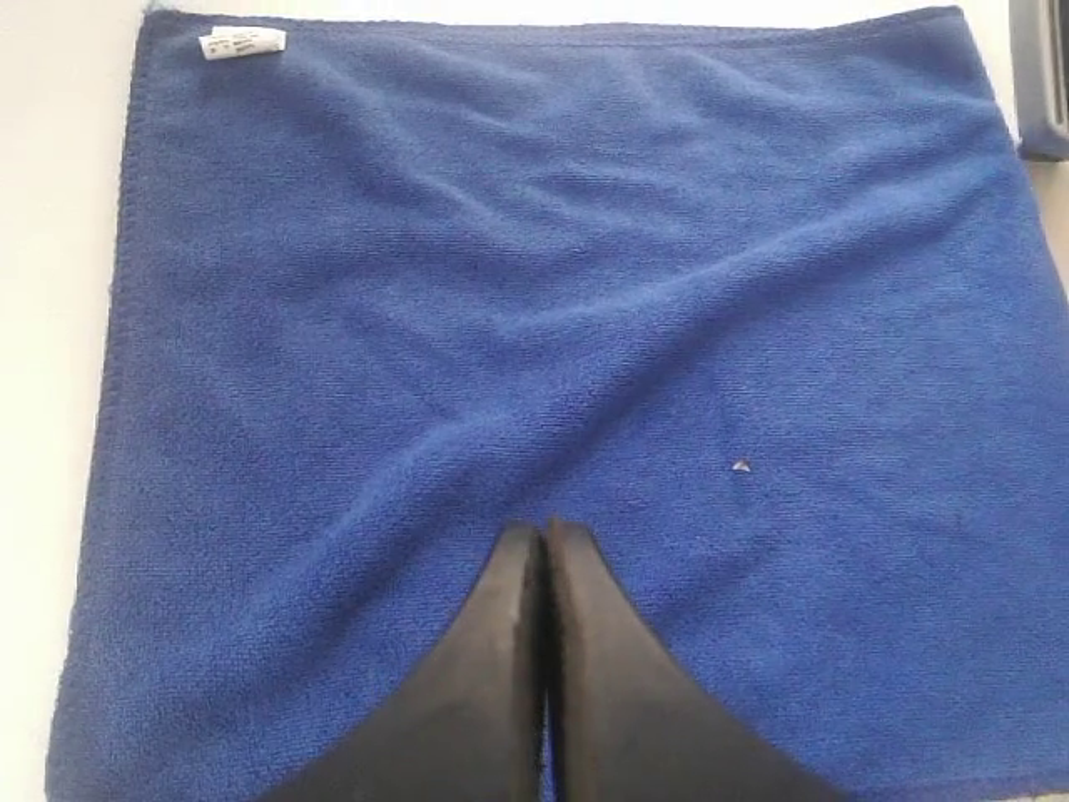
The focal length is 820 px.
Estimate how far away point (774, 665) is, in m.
0.24
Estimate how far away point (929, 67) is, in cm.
34.1
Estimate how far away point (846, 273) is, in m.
0.29
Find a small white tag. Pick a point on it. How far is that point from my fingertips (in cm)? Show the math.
Where the fingertips would meet: at (543, 583), depth: about 12.0 cm
Small white tag: at (239, 42), depth: about 32.4 cm
Ahead = object depth - fingertip depth = 32.4 - 12.0 = 20.4 cm
Right of the fingertips: about -11.6 cm
Down from the fingertips: about -15.8 cm
Straight-line distance = sqrt(ahead^2 + right^2 + down^2) = sqrt(20.4^2 + (-11.6)^2 + (-15.8)^2) = 28.3 cm
